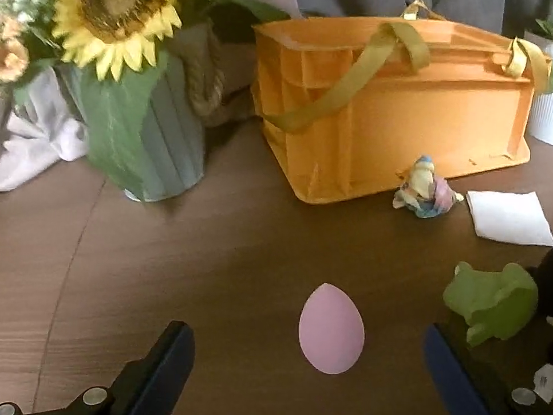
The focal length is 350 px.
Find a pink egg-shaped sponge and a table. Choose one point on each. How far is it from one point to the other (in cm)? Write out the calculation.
Pink egg-shaped sponge: pixel (331, 329), depth ≈ 18.0 cm
Table: pixel (197, 255), depth ≈ 27.2 cm
Difference across the image ≈ 10.6 cm
Depth difference = 27.2 - 18.0 = 9.2 cm
Straight-line distance = sqrt(difference across the image^2 + depth difference^2) = sqrt(10.6^2 + 9.2^2) = 14.0 cm
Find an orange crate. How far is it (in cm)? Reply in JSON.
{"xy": [399, 111], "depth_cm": 27.3}
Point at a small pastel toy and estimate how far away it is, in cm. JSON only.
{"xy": [423, 189], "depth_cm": 27.7}
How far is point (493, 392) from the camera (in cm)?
7.2
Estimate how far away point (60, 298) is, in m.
0.237
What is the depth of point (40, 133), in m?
0.399
